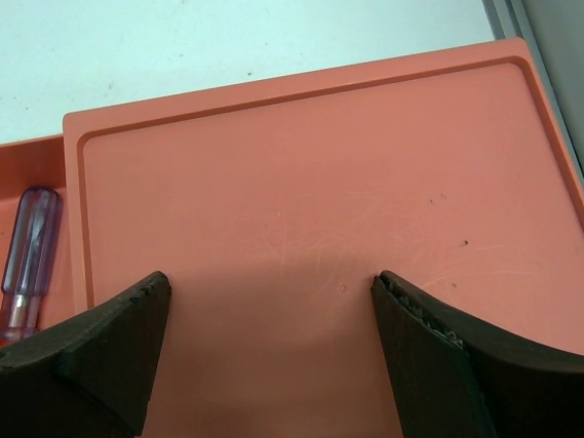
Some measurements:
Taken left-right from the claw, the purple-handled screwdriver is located 13cm to the left.
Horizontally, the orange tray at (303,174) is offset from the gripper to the right.
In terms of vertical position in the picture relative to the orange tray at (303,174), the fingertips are further down.
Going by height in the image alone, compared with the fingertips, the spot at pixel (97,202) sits higher.
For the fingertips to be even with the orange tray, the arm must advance 4cm.
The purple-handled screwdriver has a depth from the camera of 20cm.
